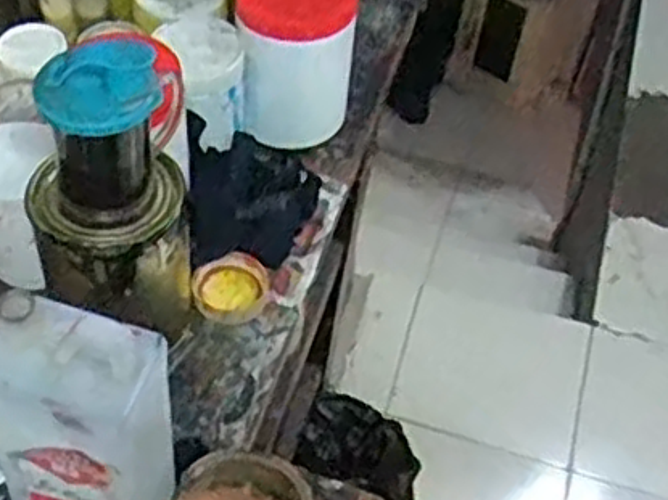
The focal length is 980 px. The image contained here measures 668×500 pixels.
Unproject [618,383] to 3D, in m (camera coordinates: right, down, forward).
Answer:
(0.468, 0.223, 1.686)

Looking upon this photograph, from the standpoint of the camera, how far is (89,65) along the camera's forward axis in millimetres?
577

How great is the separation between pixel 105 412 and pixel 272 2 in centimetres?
44.1

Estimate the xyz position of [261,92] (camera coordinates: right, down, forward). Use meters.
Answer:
(-0.063, -0.135, 0.842)

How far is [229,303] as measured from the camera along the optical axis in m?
0.77

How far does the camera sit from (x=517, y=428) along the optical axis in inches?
62.87

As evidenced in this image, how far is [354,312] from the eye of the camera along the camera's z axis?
1751mm

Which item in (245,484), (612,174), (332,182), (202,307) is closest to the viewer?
(245,484)

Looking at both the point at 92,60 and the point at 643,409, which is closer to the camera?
the point at 92,60

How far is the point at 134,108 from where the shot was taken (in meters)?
0.57

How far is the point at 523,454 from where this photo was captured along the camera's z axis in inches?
62.74

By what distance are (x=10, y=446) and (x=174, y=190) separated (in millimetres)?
214

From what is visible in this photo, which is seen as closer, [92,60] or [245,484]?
[92,60]

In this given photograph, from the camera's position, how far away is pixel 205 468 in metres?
0.63

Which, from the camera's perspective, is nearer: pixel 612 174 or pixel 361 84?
pixel 361 84

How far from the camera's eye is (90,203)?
0.63 m

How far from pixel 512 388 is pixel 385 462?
305 millimetres

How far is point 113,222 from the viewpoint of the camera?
640 millimetres

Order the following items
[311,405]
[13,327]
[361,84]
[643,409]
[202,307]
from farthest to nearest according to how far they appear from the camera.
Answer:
[643,409]
[311,405]
[361,84]
[202,307]
[13,327]

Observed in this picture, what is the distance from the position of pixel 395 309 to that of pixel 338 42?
0.99 metres

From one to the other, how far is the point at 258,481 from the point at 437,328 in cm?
105.2

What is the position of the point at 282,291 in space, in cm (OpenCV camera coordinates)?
(-4.2, 3.4, 79.8)

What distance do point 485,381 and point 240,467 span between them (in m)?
1.05
